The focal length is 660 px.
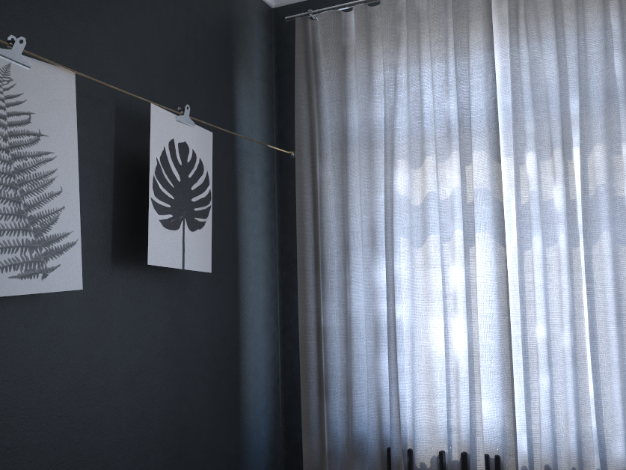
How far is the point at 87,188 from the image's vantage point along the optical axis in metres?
2.15

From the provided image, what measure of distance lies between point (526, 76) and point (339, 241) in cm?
106

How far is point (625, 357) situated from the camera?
2516 mm

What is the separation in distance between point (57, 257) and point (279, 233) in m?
1.62

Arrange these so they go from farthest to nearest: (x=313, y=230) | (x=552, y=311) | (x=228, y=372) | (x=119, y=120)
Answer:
(x=313, y=230) → (x=228, y=372) → (x=552, y=311) → (x=119, y=120)

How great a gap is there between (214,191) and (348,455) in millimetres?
1315

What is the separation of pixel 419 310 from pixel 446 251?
0.91 feet

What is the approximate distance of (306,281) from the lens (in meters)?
3.12

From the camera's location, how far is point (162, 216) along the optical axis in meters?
2.33

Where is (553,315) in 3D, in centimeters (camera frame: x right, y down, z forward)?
(95, 32, 264)

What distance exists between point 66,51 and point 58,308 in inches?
32.1

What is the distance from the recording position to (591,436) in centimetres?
254

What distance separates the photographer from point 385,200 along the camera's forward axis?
2989mm

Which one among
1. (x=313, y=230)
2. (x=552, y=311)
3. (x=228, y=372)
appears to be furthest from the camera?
(x=313, y=230)

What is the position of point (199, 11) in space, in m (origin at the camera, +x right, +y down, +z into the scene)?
(-0.49, -0.96, 2.86)

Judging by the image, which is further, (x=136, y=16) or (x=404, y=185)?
(x=404, y=185)

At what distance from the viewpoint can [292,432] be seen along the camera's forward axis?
3.27m

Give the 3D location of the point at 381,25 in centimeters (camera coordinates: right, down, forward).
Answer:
(31, -96, 308)

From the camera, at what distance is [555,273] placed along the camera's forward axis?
265cm

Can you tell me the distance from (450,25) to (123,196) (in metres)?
1.65

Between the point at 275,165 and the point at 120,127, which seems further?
the point at 275,165

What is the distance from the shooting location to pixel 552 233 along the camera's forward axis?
2671 mm

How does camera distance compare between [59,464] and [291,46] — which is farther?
[291,46]
